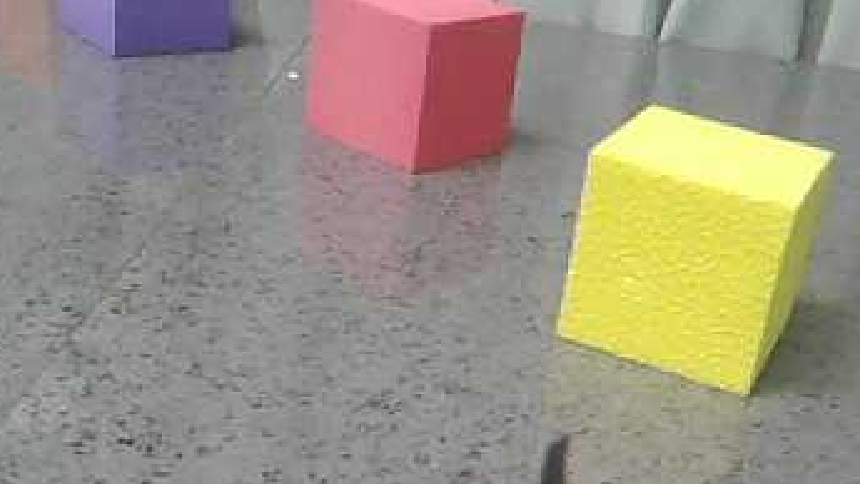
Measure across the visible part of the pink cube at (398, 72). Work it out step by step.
Physical size ≈ 8.2 cm
Endpoints: (311, 61), (511, 87)
Apparent size = √((511 - 311)² + (87 - 61)²) = 202 px
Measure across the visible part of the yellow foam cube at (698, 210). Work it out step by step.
Physical size ≈ 7.8 cm
Endpoints: (658, 364), (721, 125)
Apparent size = √((721 - 658)² + (364 - 125)²) = 247 px
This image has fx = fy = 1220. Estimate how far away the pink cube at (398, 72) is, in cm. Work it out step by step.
Depth = focal length · physical size / apparent size = 1220 · 8.2 / 202 = 49.5 cm
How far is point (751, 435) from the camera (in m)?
0.333
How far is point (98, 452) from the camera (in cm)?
28.3
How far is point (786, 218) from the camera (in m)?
0.330
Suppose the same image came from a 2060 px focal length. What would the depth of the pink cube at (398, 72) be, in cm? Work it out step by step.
Depth = focal length · physical size / apparent size = 2060 · 8.2 / 202 = 83.6 cm
